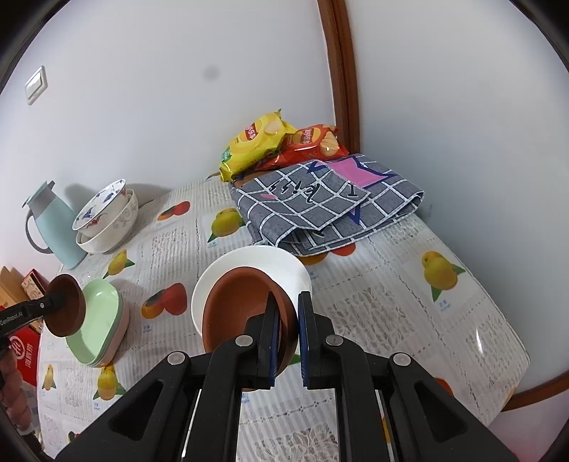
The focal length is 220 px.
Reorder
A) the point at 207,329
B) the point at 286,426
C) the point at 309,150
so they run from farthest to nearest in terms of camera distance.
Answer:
the point at 309,150
the point at 286,426
the point at 207,329

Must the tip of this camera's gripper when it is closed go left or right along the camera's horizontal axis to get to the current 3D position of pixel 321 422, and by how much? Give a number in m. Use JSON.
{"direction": "right", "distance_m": 0.030}

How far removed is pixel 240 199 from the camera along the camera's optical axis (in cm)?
32.8

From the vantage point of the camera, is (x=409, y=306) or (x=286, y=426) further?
(x=409, y=306)

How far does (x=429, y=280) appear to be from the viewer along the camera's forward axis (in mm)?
228

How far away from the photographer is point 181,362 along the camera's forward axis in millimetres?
60

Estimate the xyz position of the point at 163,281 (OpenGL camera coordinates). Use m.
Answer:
(-0.197, -0.061, -0.301)

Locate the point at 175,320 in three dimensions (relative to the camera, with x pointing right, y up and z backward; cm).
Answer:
(-15.1, -10.3, -25.3)

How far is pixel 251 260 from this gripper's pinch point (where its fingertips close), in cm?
12.4

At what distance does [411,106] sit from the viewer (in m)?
0.332

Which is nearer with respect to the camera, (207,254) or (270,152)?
(207,254)

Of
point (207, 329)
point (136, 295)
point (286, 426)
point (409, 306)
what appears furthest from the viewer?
point (136, 295)

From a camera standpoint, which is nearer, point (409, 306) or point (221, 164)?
point (409, 306)

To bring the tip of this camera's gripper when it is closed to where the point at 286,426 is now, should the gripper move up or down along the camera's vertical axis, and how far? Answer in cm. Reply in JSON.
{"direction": "down", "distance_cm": 13.9}

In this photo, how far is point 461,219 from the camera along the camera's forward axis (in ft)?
1.083

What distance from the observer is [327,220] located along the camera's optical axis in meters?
0.287

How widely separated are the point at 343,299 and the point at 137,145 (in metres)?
0.564

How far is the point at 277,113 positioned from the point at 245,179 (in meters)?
0.162

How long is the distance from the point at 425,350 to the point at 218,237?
13.28 inches

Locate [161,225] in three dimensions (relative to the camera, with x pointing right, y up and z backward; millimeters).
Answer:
(-266, 37, -402)

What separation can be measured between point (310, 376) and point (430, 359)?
19.2 cm

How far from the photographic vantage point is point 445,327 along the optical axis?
0.185 meters

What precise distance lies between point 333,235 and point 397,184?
137mm

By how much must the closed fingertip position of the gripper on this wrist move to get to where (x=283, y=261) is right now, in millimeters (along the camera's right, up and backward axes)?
(-7, 16, -102)

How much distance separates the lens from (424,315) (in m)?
0.202

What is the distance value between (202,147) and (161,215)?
7.87 inches

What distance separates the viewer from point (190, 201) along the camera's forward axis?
0.450 meters
